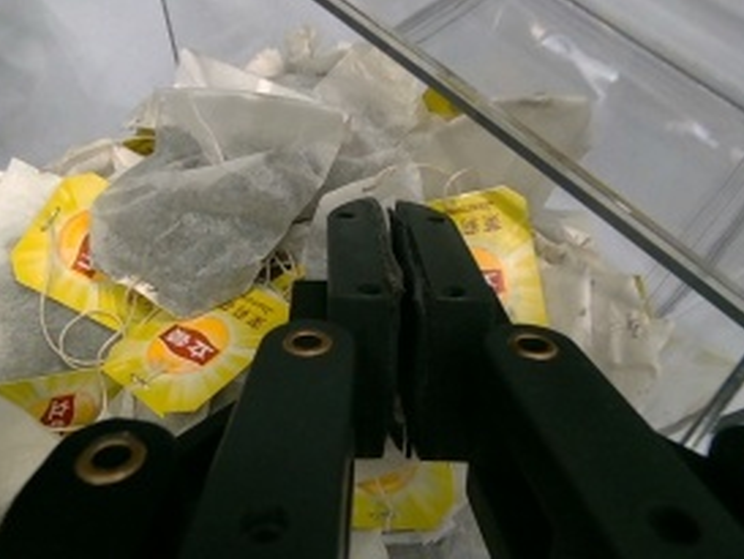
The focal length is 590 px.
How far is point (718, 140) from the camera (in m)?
0.238
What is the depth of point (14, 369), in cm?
11.4
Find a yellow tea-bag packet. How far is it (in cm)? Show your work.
Position in the image: (50, 257)
Edge pixels: (49, 199), (93, 317)
Apparent size = √((93 − 49)² + (317 − 199)²) = 126 px
Real size ≈ 2.7 cm
Distance = focal length × real size ÷ apparent size = 590 × 2.7 ÷ 126 = 12.6 cm
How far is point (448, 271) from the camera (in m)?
0.083
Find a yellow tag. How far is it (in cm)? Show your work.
Position in the image: (178, 358)
Edge pixels: (134, 393), (261, 289)
Apparent size = √((261 − 134)² + (393 − 289)²) = 164 px
Real size ≈ 3.2 cm
Distance = focal length × real size ÷ apparent size = 590 × 3.2 ÷ 164 = 11.5 cm
